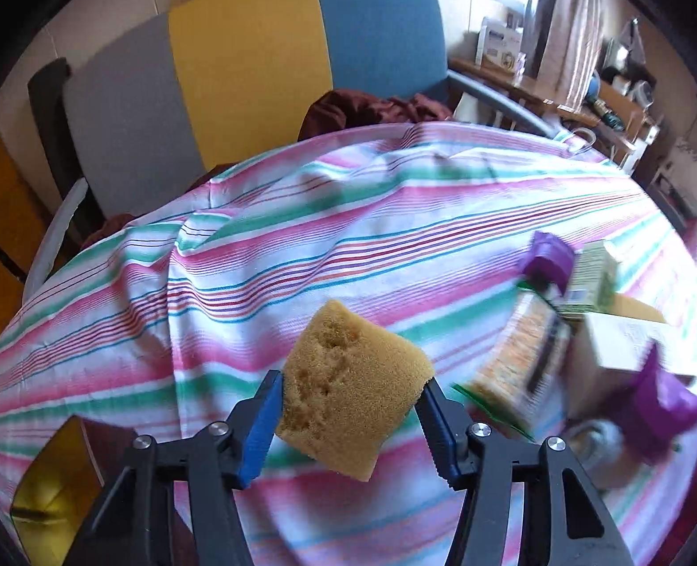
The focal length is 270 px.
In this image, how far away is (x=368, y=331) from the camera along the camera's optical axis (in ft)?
0.370

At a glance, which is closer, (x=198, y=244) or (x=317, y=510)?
(x=317, y=510)

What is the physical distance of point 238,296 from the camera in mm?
187

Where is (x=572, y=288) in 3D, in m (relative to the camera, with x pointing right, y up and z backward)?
(0.168, -0.001, -0.154)

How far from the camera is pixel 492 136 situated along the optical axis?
29.6 cm

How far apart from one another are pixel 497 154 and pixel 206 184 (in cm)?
37.5

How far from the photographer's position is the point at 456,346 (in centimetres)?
16.0

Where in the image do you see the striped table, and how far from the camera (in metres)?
[350,241], 0.200 metres

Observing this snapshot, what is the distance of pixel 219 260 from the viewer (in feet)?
0.665

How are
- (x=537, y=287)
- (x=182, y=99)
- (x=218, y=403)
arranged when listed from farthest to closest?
1. (x=182, y=99)
2. (x=537, y=287)
3. (x=218, y=403)

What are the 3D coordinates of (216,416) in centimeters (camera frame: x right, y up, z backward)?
(-7.5, -7.4, -12.7)

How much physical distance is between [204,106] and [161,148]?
16.1 centimetres

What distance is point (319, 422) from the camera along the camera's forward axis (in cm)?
10.2

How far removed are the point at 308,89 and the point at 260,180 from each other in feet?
1.536

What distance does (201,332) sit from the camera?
0.503 feet

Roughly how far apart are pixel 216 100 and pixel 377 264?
2.117 ft

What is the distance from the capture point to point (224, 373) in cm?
14.2

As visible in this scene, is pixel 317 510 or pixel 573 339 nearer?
pixel 317 510
